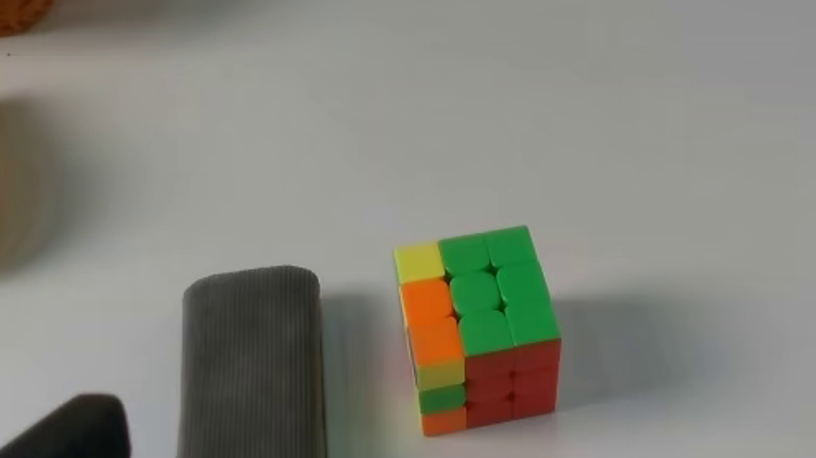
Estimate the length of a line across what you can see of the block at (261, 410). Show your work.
True size ≈ 5.1 cm
Edge pixels: (181, 414), (325, 407)
Size in the image = sqrt((325 - 181)^2 + (414 - 407)^2) = 144 px
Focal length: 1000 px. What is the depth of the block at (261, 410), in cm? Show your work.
Distance = focal length * true size / size in the image = 1000 * 5.1 / 144 = 35.4 cm
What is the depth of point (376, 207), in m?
0.458
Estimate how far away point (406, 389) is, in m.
0.399
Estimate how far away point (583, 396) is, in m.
0.399
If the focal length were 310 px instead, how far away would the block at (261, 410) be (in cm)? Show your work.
Distance = focal length * true size / size in the image = 310 * 5.1 / 144 = 11.0 cm
